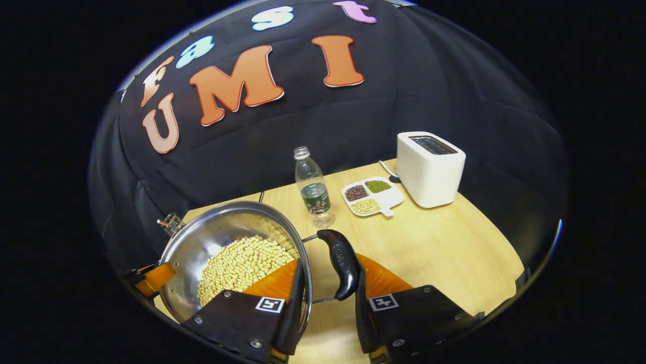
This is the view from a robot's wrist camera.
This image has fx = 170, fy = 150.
[request] Camera distance of the wooden table at column 443, row 242?
[reply] About 25.9 centimetres.
[request] Which one is less deep in the scene, the spot at pixel column 455, row 152 or the spot at pixel column 374, row 130?
[reply] The spot at pixel column 455, row 152.
[request] What depth would a depth sensor at the camera report for the white toaster at column 430, row 168?
[reply] About 29.0 centimetres.
[request] So how far away from us is the spot at pixel column 357, row 219 in this picture?
[reply] About 39.5 centimetres.
